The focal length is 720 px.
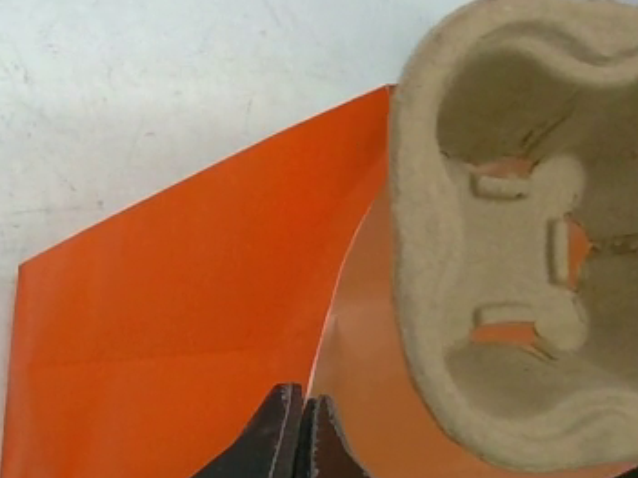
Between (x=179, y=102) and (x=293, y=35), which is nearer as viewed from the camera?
(x=179, y=102)

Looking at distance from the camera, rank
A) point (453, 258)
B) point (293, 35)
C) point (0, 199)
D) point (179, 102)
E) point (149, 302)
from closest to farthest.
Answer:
point (453, 258) < point (149, 302) < point (0, 199) < point (179, 102) < point (293, 35)

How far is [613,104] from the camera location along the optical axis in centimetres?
17.5

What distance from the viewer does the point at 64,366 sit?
25.8 cm

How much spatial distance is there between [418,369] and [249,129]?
0.367 metres

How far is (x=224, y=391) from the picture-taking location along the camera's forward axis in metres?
0.174

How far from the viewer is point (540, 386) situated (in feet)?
0.579

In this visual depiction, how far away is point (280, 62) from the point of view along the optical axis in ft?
1.717

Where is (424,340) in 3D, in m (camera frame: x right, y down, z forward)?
(0.021, 0.020, 0.140)

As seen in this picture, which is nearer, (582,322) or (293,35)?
(582,322)

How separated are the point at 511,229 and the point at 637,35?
0.057m

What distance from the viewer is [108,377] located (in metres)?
0.226

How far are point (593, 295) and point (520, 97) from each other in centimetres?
6.5

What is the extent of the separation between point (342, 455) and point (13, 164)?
0.337 m

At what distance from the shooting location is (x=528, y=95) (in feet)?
0.555

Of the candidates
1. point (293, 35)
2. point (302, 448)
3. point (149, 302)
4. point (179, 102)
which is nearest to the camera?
point (302, 448)

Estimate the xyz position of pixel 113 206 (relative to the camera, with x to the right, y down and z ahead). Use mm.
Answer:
(-117, -18, 413)

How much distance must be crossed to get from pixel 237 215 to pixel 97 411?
0.306 ft

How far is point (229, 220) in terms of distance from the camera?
185 mm

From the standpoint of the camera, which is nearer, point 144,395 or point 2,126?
point 144,395

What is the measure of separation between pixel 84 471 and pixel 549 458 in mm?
156

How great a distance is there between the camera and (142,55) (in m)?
0.457

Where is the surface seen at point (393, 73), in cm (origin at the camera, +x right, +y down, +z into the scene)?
(6.0, -13.1, 59.1)
